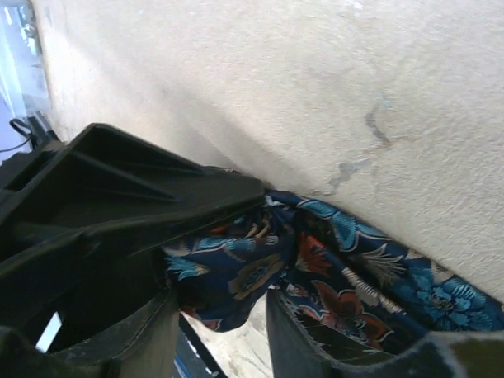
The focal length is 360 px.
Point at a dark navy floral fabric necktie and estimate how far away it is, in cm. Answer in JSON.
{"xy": [297, 248], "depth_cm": 15.1}
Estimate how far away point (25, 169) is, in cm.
13.7
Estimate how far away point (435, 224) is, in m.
0.108
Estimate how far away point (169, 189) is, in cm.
14.7
